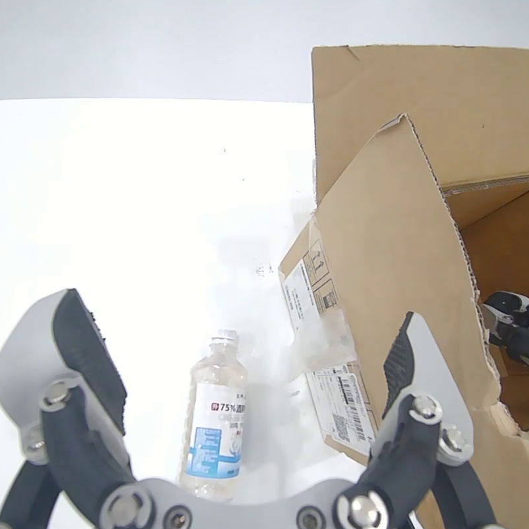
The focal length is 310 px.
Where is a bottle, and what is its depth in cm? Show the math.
Pixel: (210, 464)
Endpoints: (188, 411), (243, 417)
Apparent span = √((243 - 188)² + (417 - 411)²) = 55 px
True span ≈ 6.1 cm
Depth = focal length · true span / apparent span = 310 · 6.1 / 55 = 34.4 cm
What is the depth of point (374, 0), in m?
0.60
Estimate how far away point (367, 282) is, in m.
0.23
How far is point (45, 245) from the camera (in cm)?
40.6
